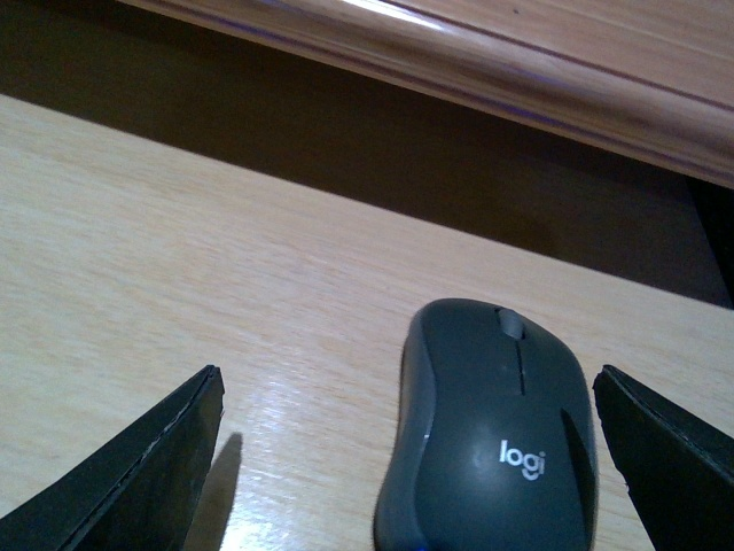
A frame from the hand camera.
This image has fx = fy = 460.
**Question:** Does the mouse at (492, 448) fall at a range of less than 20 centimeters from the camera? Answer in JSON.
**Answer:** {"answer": true}

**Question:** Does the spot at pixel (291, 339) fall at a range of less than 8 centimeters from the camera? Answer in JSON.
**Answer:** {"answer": false}

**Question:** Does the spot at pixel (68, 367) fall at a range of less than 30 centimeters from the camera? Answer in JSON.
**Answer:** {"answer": true}

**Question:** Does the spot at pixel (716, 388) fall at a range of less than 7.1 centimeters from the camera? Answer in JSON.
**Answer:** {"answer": false}

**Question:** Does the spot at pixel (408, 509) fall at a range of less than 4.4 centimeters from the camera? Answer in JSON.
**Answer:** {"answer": false}

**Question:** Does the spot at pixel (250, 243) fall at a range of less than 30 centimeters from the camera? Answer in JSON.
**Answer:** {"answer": true}

